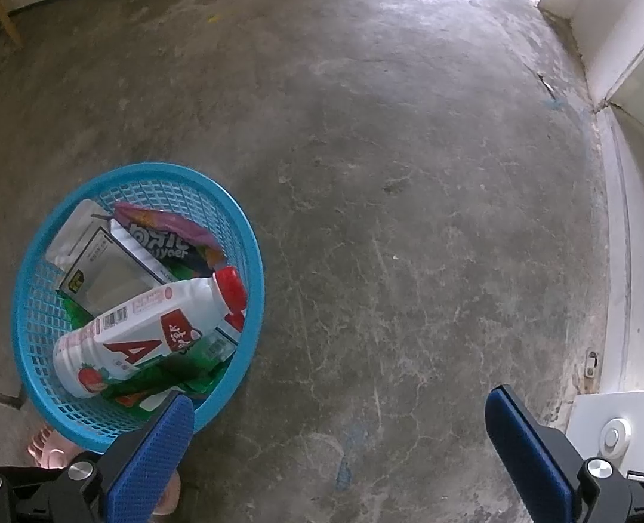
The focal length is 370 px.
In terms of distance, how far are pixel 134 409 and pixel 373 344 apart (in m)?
0.284

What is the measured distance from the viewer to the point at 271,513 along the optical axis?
366 mm

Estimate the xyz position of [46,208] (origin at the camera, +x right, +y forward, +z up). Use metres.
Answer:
(-0.481, 0.504, 0.104)

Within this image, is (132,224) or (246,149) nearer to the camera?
(132,224)

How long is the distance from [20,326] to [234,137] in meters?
0.409

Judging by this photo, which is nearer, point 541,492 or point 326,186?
point 541,492

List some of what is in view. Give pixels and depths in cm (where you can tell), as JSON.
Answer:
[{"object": "round blue mesh basket", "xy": [43, 233]}, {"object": "purple snack bag", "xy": [168, 242], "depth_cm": 35.4}, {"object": "red cap", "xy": [230, 289], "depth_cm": 28.7}, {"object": "white carton", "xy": [102, 272], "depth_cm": 30.0}]

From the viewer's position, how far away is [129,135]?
1.806ft

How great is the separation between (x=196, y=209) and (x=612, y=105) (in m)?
0.824

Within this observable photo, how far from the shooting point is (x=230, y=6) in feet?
2.240

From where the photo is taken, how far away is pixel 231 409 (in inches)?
16.15

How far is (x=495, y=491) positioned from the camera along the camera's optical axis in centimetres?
36.9

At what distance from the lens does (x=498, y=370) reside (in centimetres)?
42.5

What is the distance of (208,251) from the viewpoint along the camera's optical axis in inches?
14.25

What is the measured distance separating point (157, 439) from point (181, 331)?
0.657 ft

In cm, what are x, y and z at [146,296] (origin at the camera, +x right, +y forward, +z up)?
(-14.4, 27.6, -2.6)

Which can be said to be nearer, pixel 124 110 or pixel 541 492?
pixel 541 492

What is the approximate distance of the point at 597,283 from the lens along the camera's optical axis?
46.3cm
